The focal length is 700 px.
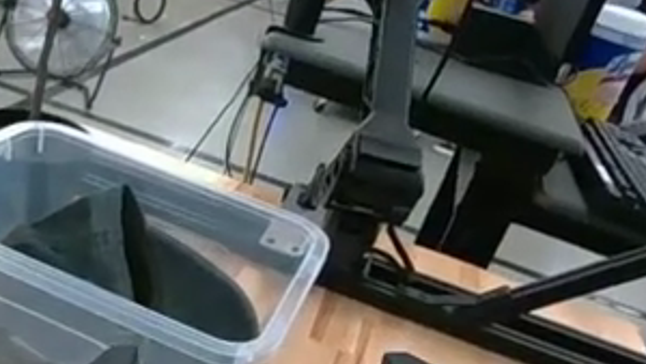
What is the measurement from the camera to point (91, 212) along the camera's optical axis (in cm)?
49.1

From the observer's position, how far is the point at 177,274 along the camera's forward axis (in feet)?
1.602

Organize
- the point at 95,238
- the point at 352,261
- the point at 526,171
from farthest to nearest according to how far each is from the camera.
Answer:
the point at 526,171 → the point at 352,261 → the point at 95,238

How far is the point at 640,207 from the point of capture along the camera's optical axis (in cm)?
100.8

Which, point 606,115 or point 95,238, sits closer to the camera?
point 95,238

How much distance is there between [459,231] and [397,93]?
40.5cm

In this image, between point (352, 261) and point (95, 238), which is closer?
point (95, 238)

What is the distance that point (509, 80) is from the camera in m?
1.214

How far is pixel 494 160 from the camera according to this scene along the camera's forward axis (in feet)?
3.404

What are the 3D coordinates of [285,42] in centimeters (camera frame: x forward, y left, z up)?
(106.8, 6.1, 20.6)

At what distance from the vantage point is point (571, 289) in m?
0.704

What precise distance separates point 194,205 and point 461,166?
2.116 feet

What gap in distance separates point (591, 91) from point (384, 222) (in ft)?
2.704

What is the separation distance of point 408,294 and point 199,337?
1.341ft

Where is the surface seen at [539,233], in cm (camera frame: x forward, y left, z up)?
(113.9, -32.6, -8.3)

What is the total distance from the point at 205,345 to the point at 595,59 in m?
1.159

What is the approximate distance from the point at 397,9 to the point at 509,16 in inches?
20.88

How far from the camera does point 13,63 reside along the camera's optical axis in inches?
140.78

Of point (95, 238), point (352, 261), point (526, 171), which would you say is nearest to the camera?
point (95, 238)

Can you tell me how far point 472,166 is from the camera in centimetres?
107.8

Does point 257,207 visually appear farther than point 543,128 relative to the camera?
No

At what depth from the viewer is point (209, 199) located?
0.518 meters

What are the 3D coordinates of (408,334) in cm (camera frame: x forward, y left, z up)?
(72.2, -8.4, -15.7)
